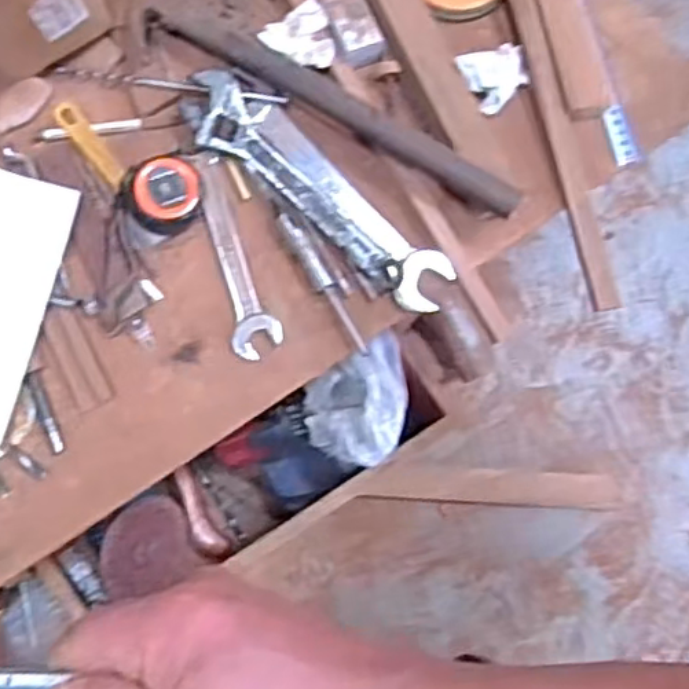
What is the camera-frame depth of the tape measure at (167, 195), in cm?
66.4
